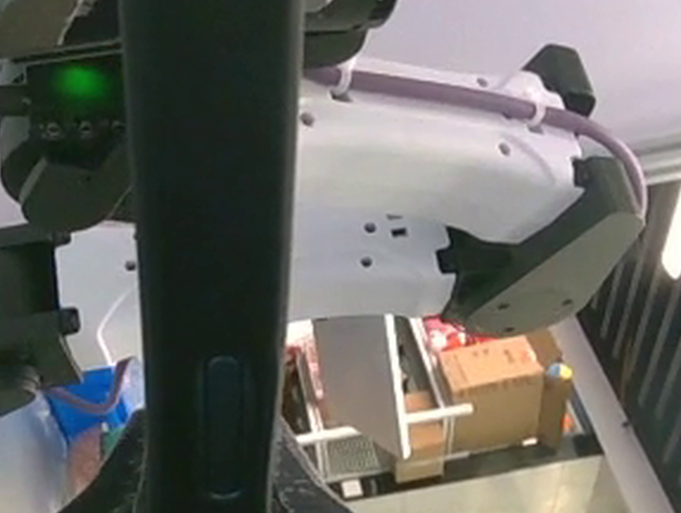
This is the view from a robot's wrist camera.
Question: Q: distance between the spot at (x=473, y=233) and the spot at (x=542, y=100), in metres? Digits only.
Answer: 0.072

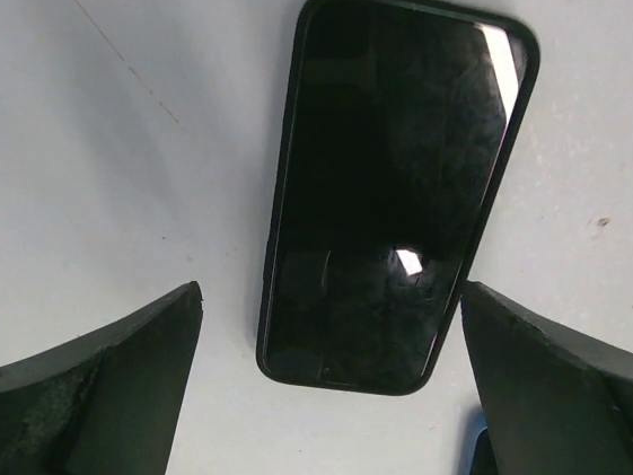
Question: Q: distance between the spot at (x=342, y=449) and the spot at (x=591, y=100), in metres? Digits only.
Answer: 0.192

